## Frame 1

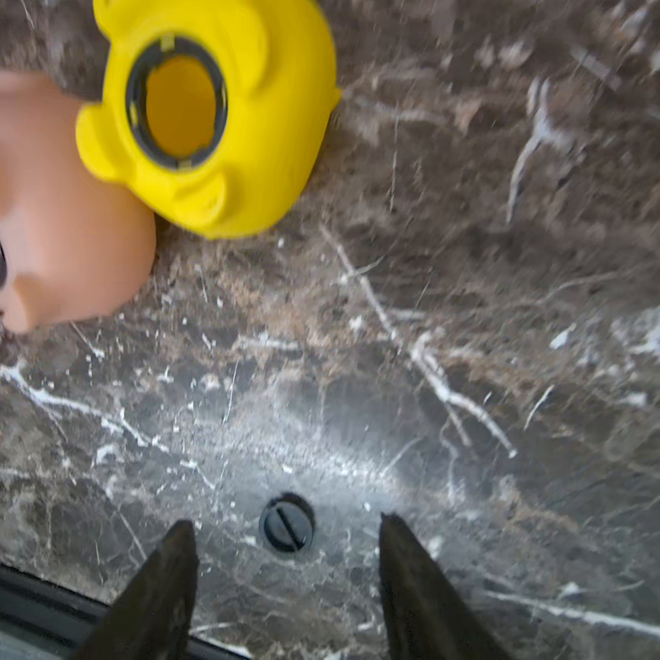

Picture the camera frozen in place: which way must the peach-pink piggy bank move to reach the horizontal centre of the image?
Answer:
right
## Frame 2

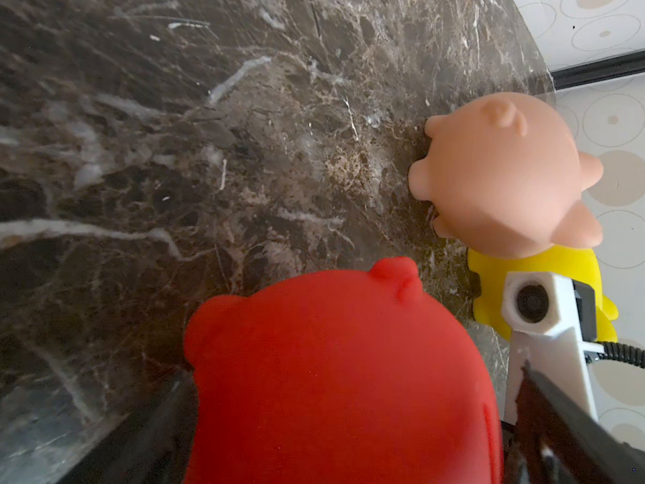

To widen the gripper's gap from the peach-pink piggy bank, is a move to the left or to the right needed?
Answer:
left
